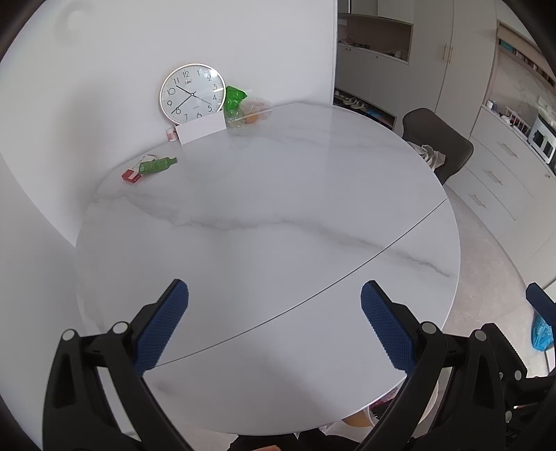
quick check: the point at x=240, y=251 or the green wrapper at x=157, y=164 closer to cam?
The closer one is the point at x=240, y=251.
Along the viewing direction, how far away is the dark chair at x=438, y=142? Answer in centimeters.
Around 75.2 centimeters.
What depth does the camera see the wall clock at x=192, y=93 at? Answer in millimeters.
Around 656 millimeters.
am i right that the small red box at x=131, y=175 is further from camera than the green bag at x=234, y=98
Nope.
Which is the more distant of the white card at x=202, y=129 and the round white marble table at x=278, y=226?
The more distant is the white card.
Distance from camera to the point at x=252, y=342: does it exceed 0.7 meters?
Nope.
